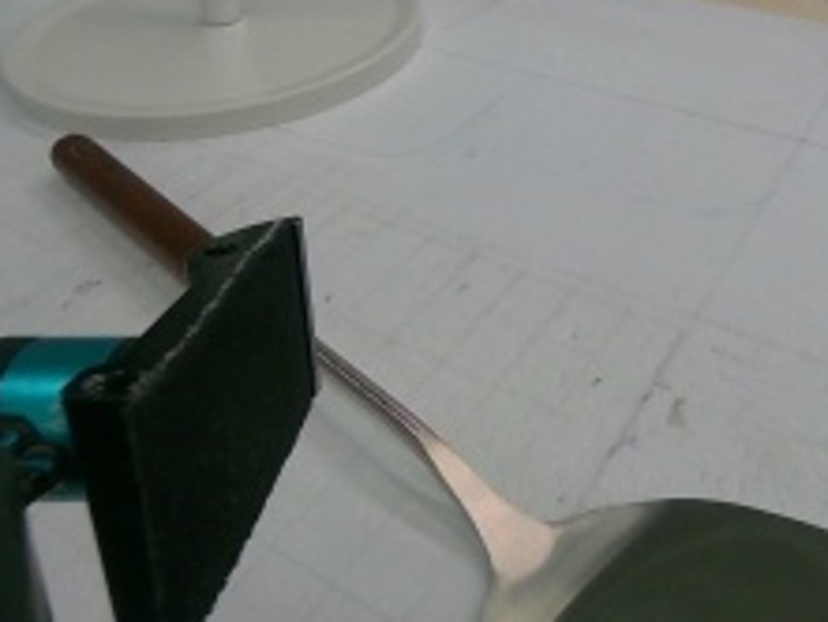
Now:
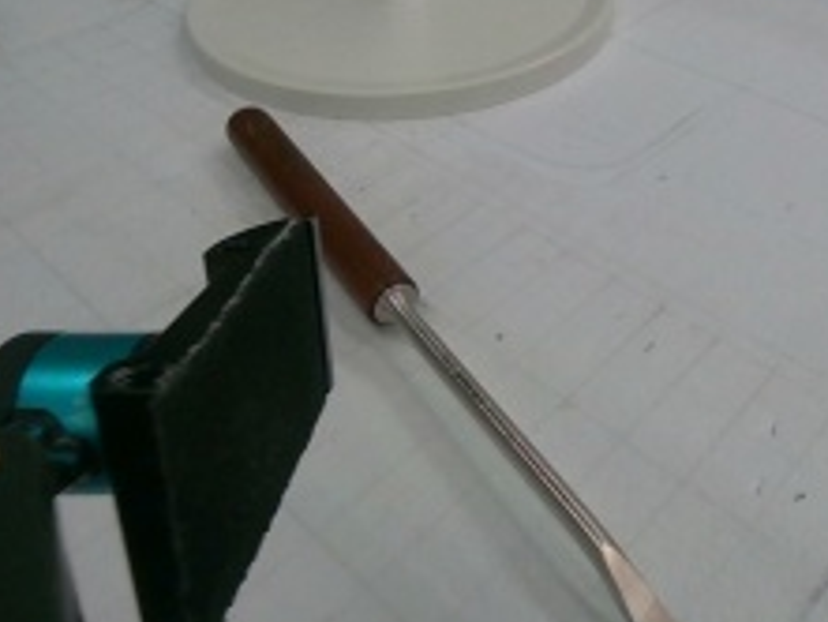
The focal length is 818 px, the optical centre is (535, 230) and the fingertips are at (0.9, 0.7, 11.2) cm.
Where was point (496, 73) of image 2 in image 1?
[312, 83]
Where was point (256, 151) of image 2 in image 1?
[83, 173]
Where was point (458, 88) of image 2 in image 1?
[277, 100]
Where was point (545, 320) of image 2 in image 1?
[368, 279]
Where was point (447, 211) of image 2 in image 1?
[274, 204]
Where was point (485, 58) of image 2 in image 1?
[301, 72]
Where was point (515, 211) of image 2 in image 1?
[337, 196]
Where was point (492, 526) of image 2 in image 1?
[328, 446]
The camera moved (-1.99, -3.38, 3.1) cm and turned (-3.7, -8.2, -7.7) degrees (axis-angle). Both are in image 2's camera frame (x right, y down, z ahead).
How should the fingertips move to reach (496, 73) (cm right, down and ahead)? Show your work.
In image 1: (312, 83)
Lens distortion: small
Corrected for the turn = (312, 83) rotated by (3.7, 8.2, 7.7) degrees = (456, 12)
Parallax in y = 12 - 73 = -61 px
Pixels from centre = 12 - 230 = -218 px
Depth = (focal length * move down - pixels from centre * move ahead) / parallax = (818 * (-3.38) - (-218) * 3.1) / (-61) = (-2764.84 - (-675.8)) / (-61) = -2089.04 / (-61) = 34.2 cm
Right of the camera = (x - centre x) * depth / focal length = (496 - 535) * 34.2 / 818 = -1.6 cm
Down from the camera = (y - centre y) * depth / focal length = (73 - 230) * 34.2 / 818 = -6.6 cm
From the fingertips = (right, down, depth) - fingertips = (-1.6, -6.6, 34.2) - (0.9, 0.7, 11.2) = (-2.5, -7.3, 23.0) cm
Between the fingers? no
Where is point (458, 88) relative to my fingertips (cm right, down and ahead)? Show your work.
In image 1: (277, 100)
Lens distortion: small
Corrected for the turn = (277, 100) rotated by (3.7, 8.2, 7.7) degrees = (421, 25)
Parallax in y = 25 - 88 = -63 px
Pixels from centre = 25 - 230 = -205 px
Depth = (focal length * move down - pixels from centre * move ahead) / parallax = (818 * (-3.38) - (-205) * 3.1) / (-63) = (-2764.84 - (-635.5)) / (-63) = -2129.34 / (-63) = 33.8 cm
Right of the camera = (x - centre x) * depth / focal length = (458 - 535) * 33.8 / 818 = -3.2 cm
Down from the camera = (y - centre y) * depth / focal length = (88 - 230) * 33.8 / 818 = -5.9 cm
From the fingertips = (right, down, depth) - fingertips = (-3.2, -5.9, 33.8) - (0.9, 0.7, 11.2) = (-4.1, -6.6, 22.6) cm
Between the fingers? no
